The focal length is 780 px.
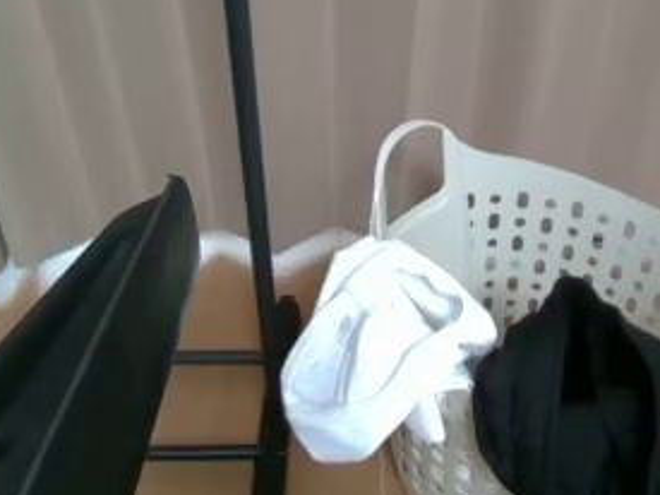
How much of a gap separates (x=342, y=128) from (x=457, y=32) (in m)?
0.23

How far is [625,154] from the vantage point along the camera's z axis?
1172 mm

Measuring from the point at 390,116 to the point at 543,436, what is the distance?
0.62 metres

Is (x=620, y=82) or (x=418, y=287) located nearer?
(x=418, y=287)

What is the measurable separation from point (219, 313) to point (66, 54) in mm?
426

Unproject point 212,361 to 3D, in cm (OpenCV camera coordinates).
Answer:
(-16.1, 16.2, 114.4)

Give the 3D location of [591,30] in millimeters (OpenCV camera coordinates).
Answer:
(357, -295, 1026)

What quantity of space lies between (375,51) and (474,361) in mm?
539

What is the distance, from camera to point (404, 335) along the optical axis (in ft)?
2.35

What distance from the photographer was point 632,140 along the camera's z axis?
114.9 centimetres

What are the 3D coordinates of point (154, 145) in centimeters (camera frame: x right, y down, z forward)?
(-24.6, -14.7, 116.6)

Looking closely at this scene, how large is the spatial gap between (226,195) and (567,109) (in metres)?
0.54

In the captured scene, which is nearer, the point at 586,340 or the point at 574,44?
the point at 586,340

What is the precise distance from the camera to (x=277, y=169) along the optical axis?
46.35 inches

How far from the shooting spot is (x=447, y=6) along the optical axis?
1.02 metres

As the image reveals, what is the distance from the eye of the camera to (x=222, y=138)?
1182 millimetres

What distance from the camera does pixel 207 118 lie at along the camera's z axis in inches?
46.21

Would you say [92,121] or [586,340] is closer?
[586,340]

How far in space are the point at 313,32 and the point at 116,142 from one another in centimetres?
32.2

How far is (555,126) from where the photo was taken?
44.35 inches

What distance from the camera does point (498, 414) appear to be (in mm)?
648
